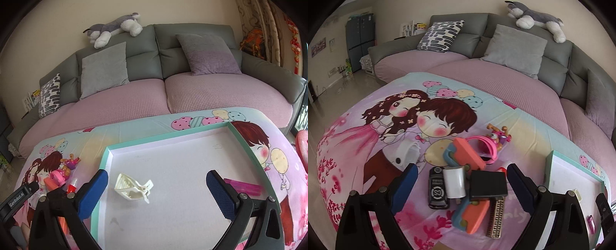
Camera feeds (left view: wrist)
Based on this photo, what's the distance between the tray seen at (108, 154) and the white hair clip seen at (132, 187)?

It's about 13.0 centimeters.

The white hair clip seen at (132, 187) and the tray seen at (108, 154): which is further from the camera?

The farther one is the tray.

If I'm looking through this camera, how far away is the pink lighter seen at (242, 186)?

Approximately 14.3 centimeters.

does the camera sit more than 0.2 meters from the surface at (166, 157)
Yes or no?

Yes

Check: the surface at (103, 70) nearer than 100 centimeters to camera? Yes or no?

Yes

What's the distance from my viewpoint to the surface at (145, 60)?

About 76.5 centimeters from the camera.

